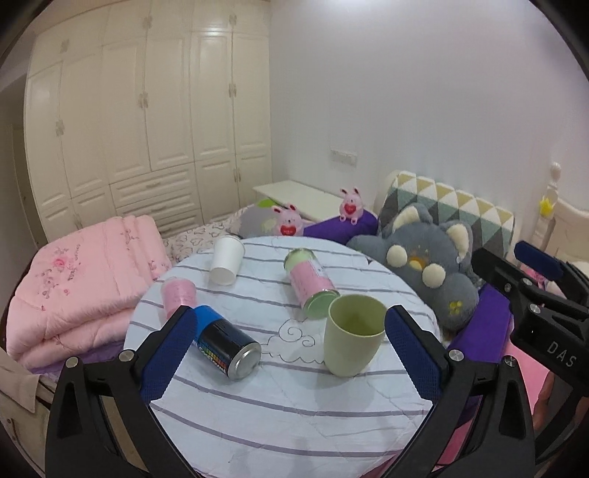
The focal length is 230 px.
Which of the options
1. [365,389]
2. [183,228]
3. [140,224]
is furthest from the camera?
[183,228]

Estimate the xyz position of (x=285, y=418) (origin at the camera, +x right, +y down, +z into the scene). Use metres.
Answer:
(-0.005, 0.216, 0.216)

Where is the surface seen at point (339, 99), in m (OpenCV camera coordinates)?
(0.343, -0.972, 1.305)

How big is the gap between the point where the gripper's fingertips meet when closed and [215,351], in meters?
0.188

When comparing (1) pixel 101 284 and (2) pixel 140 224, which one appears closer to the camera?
(1) pixel 101 284

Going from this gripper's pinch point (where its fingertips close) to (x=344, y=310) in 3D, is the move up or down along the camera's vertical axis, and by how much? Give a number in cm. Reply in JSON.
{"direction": "down", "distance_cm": 5.6}

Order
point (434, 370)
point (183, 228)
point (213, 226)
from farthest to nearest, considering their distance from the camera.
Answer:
point (183, 228) → point (213, 226) → point (434, 370)

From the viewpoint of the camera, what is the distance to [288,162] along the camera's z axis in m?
2.011

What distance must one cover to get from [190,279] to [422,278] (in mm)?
786

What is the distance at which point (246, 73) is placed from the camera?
5.405 feet

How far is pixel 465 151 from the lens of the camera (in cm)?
78.0

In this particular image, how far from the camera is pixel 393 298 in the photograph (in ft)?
1.306

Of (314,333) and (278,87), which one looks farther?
(278,87)

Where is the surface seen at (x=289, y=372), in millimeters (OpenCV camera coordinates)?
(0, 182, 279)

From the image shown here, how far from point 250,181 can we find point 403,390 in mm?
2185

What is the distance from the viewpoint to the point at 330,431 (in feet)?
0.644

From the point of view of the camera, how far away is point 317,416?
0.217 m

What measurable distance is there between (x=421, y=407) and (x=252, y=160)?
222.1cm

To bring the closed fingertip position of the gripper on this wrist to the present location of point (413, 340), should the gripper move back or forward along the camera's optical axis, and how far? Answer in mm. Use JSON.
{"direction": "back", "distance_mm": 52}

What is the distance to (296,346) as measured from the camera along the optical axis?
31.9 centimetres

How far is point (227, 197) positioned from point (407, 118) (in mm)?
1694

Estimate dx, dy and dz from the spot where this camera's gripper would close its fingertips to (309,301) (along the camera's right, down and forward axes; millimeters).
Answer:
(32, 58, 215)

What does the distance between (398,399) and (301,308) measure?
23.0 centimetres

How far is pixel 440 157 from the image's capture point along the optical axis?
91.3cm

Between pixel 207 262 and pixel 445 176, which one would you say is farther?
pixel 445 176

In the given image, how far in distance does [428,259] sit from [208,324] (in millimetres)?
799

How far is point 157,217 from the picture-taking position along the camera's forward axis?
1.753 meters
